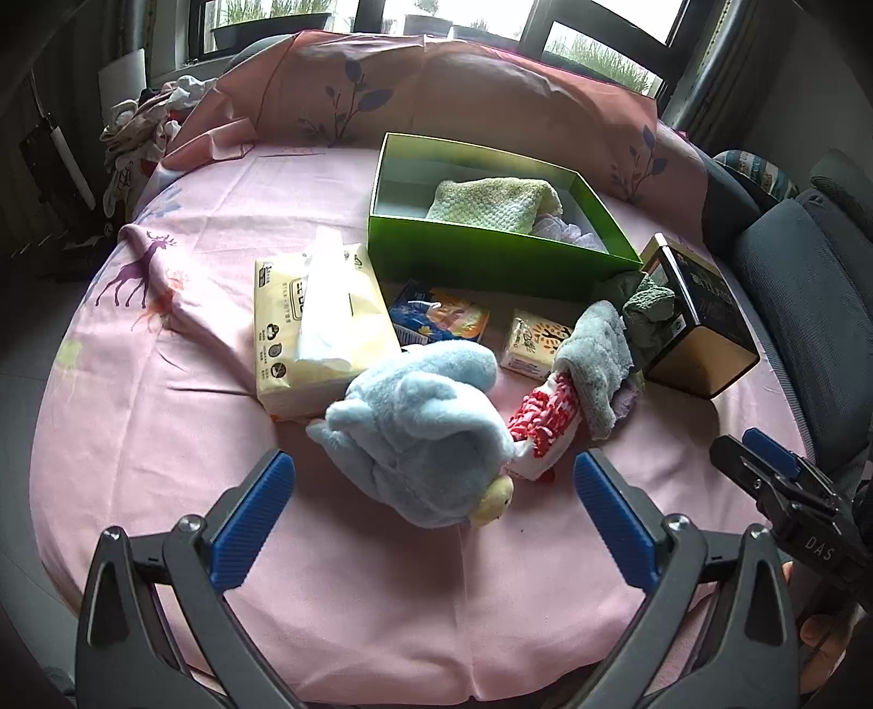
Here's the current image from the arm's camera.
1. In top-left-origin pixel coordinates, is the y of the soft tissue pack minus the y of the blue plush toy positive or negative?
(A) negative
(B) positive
A
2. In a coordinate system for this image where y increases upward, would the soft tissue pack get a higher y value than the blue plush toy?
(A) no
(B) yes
B
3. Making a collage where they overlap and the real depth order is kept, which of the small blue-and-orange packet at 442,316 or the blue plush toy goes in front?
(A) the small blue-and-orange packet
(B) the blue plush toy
B
